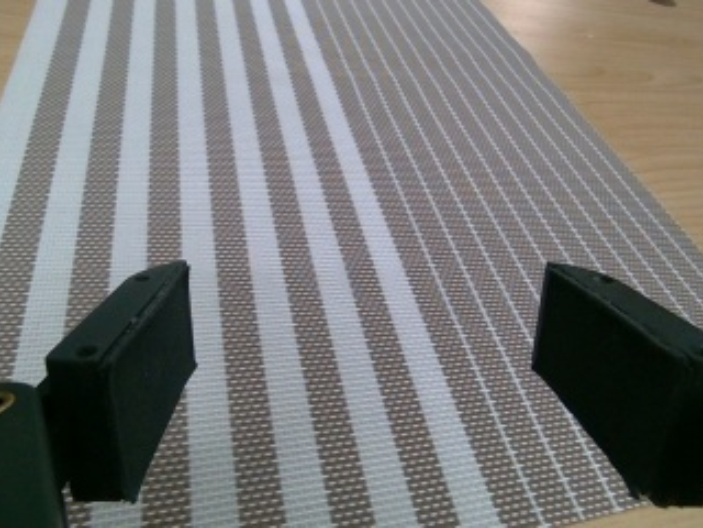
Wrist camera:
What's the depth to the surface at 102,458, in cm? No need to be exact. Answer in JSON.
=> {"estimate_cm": 6}
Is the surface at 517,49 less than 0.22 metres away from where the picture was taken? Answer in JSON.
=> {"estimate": false}
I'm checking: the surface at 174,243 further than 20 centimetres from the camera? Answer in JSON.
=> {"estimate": false}
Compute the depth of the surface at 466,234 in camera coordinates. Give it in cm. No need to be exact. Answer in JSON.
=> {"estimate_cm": 20}
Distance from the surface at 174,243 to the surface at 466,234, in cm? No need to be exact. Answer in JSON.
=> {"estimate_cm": 12}
